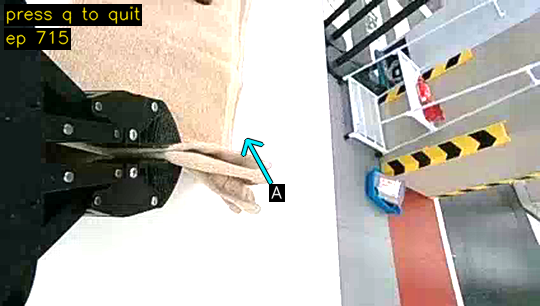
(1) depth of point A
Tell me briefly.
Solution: Roughly 33.0cm.
